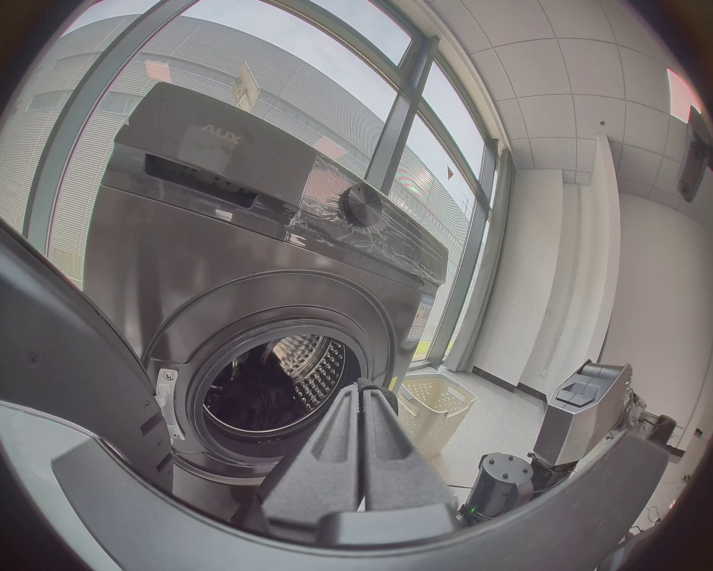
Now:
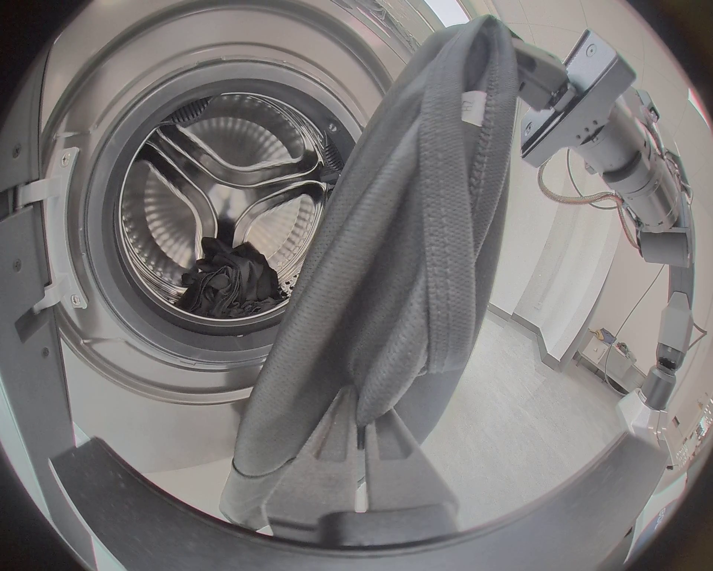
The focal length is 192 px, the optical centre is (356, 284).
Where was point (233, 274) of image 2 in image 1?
[265, 399]
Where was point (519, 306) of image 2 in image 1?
[524, 376]
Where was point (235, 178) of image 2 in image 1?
hidden
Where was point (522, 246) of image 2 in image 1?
[522, 318]
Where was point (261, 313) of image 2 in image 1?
[284, 426]
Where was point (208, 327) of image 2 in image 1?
[249, 437]
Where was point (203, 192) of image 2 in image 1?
hidden
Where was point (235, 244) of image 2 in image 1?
[262, 362]
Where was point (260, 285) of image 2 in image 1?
[282, 402]
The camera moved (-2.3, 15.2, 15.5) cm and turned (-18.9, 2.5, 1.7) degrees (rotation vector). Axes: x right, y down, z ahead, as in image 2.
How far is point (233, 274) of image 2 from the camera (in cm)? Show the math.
In image 1: (265, 399)
Lens distortion: too large to triangulate
Depth ~ 27.3 cm
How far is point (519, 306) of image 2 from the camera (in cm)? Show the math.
In image 1: (524, 376)
Lens distortion: too large to triangulate
Depth ~ 193.2 cm
